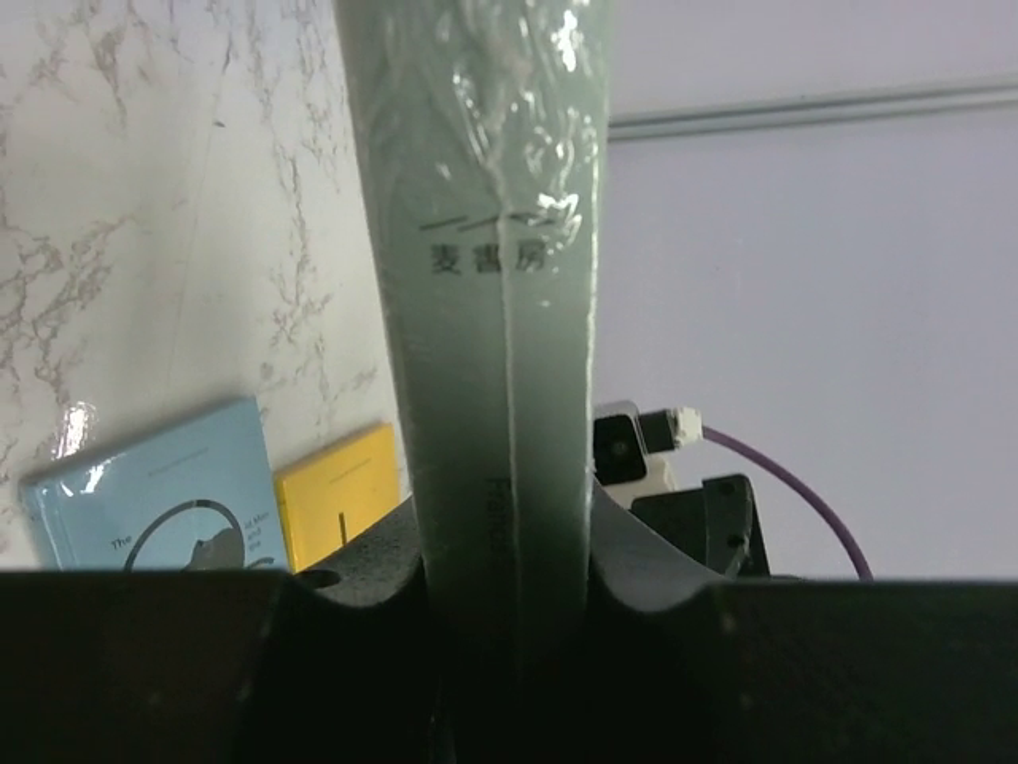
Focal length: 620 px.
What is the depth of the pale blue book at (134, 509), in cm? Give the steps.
Real span ≈ 15.0 cm
Edge pixels: (34, 529), (272, 482)
Span in the image = √((272 − 34)² + (529 − 482)²) = 243 px
Distance = focal length × real span / span in the image = 620 × 15.0 / 243 = 38.3 cm
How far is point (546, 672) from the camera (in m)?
0.085
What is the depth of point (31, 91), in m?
0.303
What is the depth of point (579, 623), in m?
0.083
